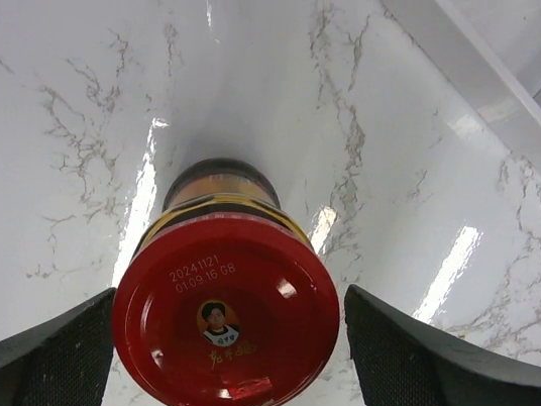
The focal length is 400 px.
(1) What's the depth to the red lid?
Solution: about 4.3 inches
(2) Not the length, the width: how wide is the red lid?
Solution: about 2.5 inches
